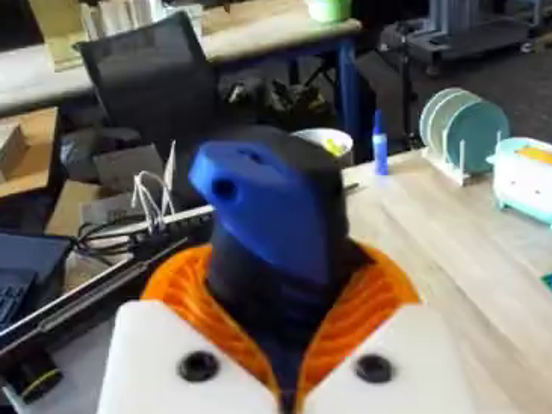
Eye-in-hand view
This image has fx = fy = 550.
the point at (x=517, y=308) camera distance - 0.66 m.
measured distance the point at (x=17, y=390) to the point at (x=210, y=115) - 1.76 m.
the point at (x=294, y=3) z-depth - 2.41 m.
